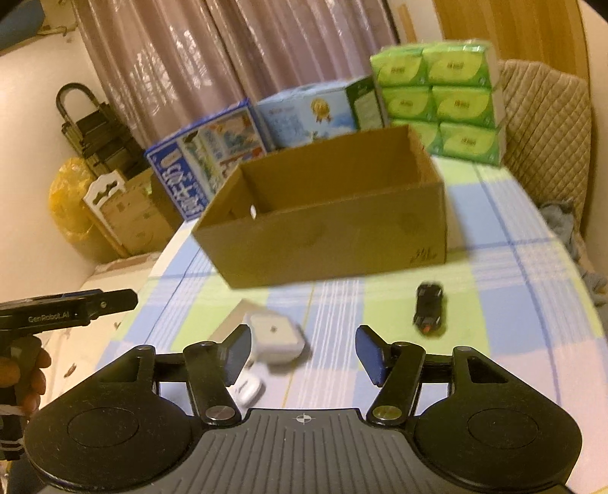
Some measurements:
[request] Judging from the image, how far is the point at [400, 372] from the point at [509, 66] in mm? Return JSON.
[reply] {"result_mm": 783}
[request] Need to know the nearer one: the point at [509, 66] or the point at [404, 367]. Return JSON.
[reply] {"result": "point at [404, 367]"}
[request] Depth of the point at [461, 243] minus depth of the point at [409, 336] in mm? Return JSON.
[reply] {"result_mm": 69}
